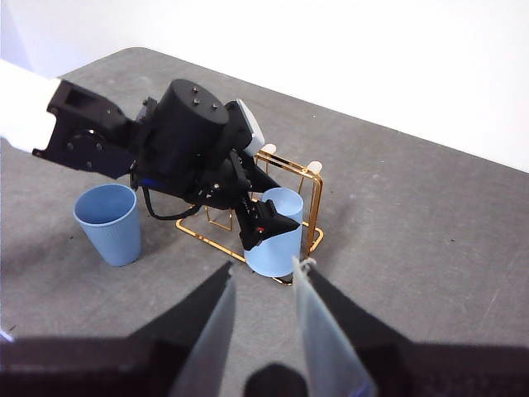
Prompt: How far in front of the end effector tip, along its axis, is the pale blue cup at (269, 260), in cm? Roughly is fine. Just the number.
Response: 32

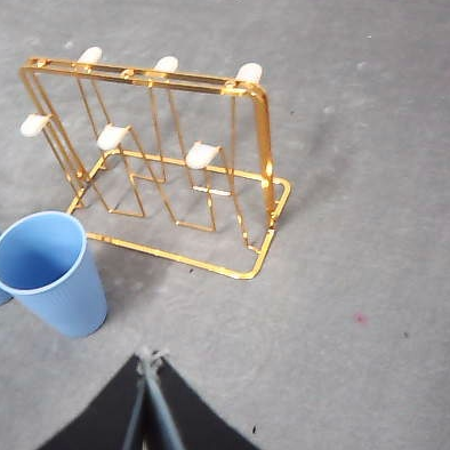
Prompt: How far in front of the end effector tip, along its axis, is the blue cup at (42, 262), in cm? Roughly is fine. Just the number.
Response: 33

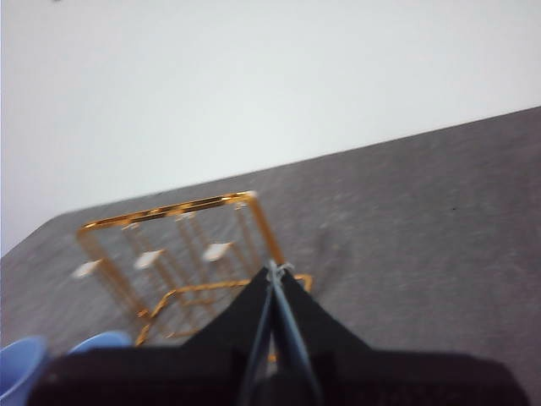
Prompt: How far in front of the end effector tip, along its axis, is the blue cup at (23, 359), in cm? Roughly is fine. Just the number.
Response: 20

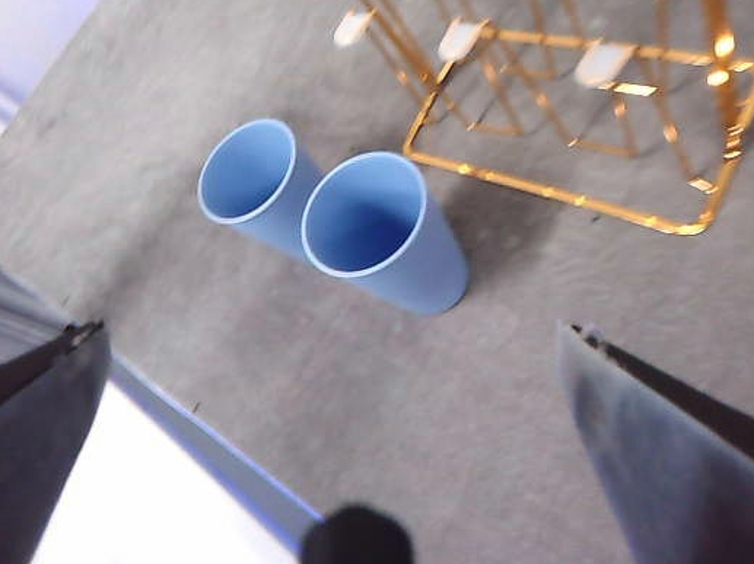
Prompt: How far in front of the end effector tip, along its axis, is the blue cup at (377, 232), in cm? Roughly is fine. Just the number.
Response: 30

